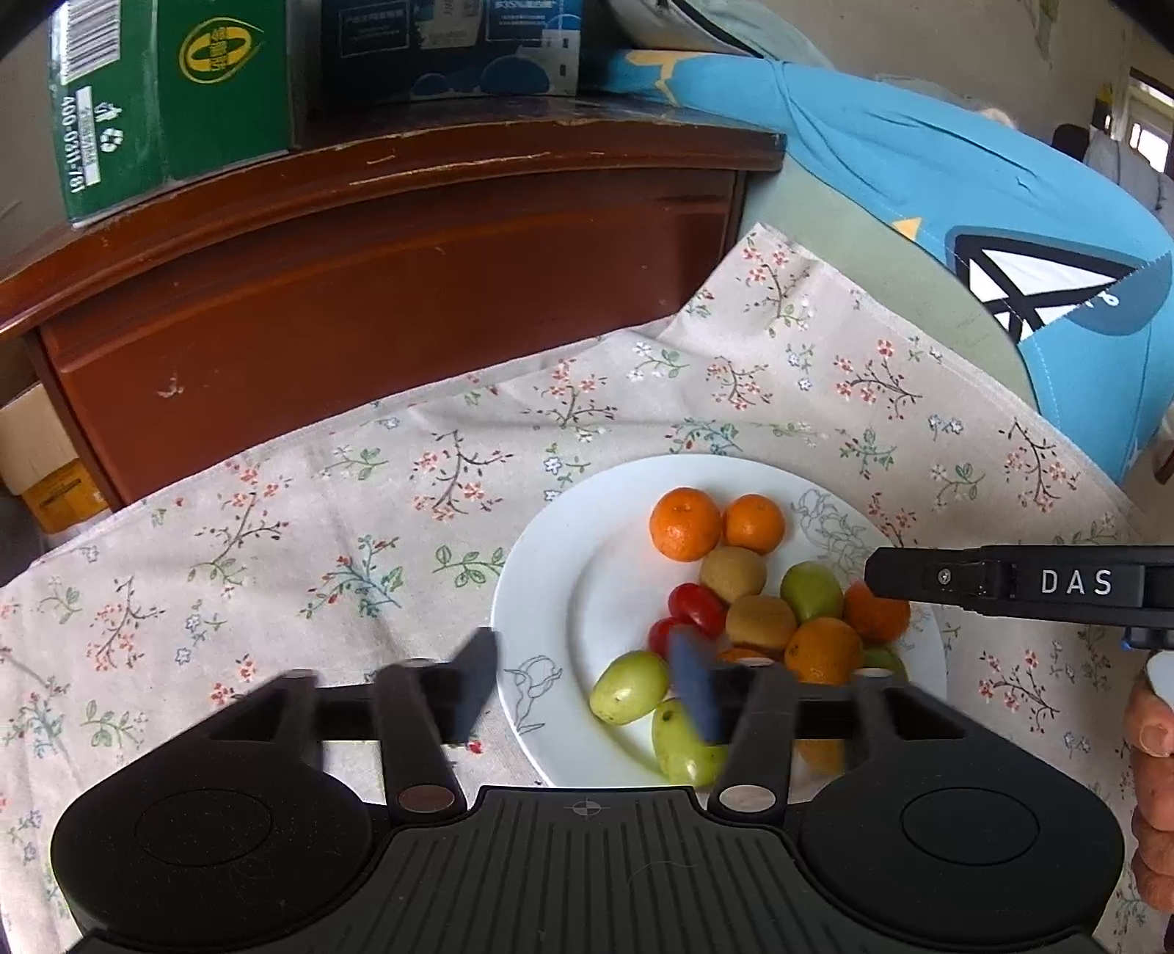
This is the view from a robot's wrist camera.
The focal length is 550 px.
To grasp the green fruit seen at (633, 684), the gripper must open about 31 mm.
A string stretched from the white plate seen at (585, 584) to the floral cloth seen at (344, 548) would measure 117 mm.
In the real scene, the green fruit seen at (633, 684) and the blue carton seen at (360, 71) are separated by 514 mm, point to point.
